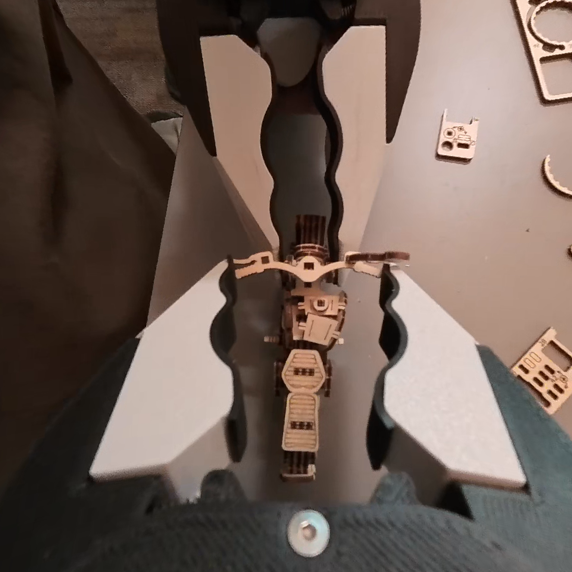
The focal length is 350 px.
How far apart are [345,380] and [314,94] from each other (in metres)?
0.141

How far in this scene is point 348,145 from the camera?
13.9 cm

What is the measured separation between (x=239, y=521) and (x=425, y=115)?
24.3 centimetres

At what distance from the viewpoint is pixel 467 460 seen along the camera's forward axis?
0.060 m

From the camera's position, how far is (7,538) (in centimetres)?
5.5

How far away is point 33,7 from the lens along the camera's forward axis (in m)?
0.186

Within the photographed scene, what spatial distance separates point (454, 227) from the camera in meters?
0.201

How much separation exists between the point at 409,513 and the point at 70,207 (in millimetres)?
227

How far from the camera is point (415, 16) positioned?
12.7 cm

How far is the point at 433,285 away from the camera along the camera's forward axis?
7.67 inches

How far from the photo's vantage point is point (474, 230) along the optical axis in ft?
0.650

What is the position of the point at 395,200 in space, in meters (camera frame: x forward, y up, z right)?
(0.210, 0.052, 0.069)

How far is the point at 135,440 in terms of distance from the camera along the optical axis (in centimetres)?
6.8

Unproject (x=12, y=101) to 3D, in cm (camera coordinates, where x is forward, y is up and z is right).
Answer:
(17.6, 8.6, -12.7)

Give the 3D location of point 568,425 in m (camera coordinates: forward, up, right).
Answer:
(0.167, -0.072, 0.147)
